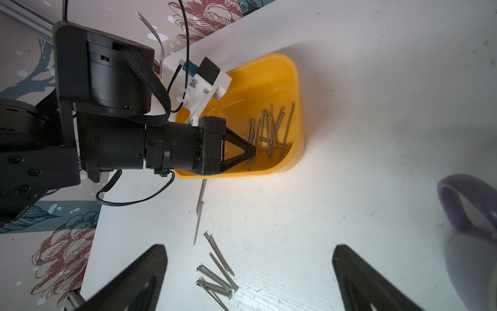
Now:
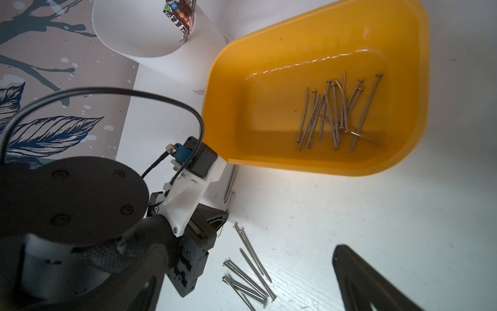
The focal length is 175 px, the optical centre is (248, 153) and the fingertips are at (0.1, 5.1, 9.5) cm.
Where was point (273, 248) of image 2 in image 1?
[234, 246]
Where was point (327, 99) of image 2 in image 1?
[262, 124]
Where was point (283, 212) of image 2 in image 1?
[239, 215]
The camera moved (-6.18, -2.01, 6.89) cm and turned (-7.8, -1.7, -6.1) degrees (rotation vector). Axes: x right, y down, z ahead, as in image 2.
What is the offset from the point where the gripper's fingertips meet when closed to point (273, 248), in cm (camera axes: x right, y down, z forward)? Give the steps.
Same point in image 1: (234, 246)
Lens distortion: small
Corrected for the turn = (234, 246) rotated by (7.8, 1.7, 6.1) degrees = (232, 216)
Shift in x = 232 - 273 = -41 px
Pixels from centre = 232 - 248 = -16 px
Depth = (focal length * move right - pixels from centre * move ahead) / shift = (175 * (-6.18) - (-16) * 6.89) / (-41) = (-1081.5 - (-110.24)) / (-41) = -971.26 / (-41) = 23.7 cm
Right of the camera: about 3.4 cm
Down from the camera: about 12.0 cm
Offset = (right, down, depth) - fingertips = (3.4, 12.0, 23.7) - (0.1, 5.1, 9.5) = (3.3, 6.9, 14.2) cm
Between the fingers? no
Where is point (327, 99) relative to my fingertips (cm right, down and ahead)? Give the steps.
Same point in image 1: (262, 124)
Lens distortion: small
Corrected for the turn = (262, 124) rotated by (7.8, 1.7, 6.1) degrees = (272, 101)
Shift in x = 272 - 327 = -55 px
Pixels from centre = 272 - 248 = 24 px
Depth = (focal length * move right - pixels from centre * move ahead) / shift = (175 * (-6.18) - 24 * 6.89) / (-55) = (-1081.5 - 165.36) / (-55) = -1246.86 / (-55) = 22.7 cm
Right of the camera: about 10.3 cm
Down from the camera: about -6.6 cm
Offset = (right, down, depth) - fingertips = (10.3, -6.6, 22.7) - (0.1, 5.1, 9.5) = (10.2, -11.7, 13.2) cm
Between the fingers? no
